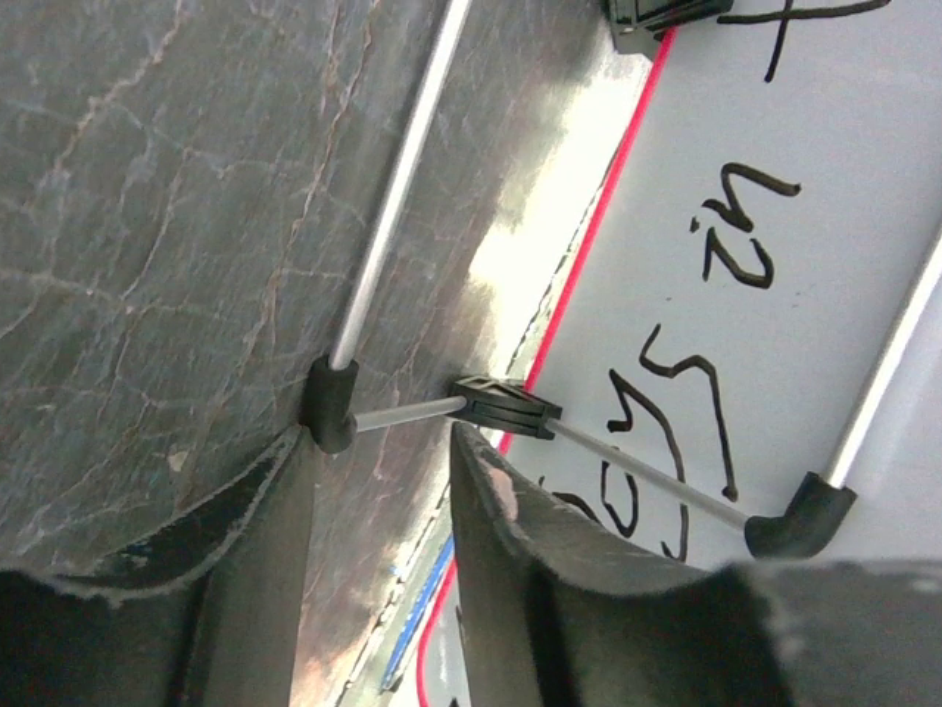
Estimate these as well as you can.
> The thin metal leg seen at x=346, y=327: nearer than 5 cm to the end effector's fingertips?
yes
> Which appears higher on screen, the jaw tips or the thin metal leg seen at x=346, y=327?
the thin metal leg seen at x=346, y=327
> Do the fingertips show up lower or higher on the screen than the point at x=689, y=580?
higher
